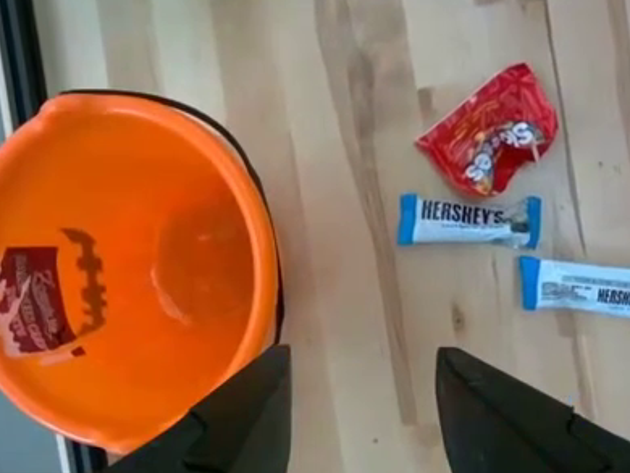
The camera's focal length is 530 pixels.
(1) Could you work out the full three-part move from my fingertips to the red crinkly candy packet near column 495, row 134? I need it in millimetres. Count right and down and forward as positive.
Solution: 97, -29, 233
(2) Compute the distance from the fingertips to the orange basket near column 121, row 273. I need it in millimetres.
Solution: 287
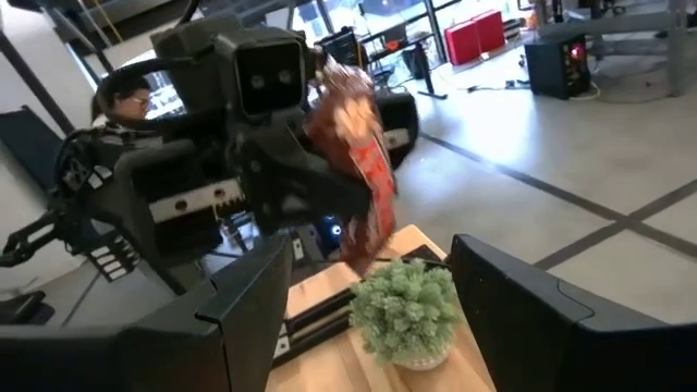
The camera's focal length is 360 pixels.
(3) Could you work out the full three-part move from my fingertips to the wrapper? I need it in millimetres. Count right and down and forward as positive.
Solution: -12, -32, 41
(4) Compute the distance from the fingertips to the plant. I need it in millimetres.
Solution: 350
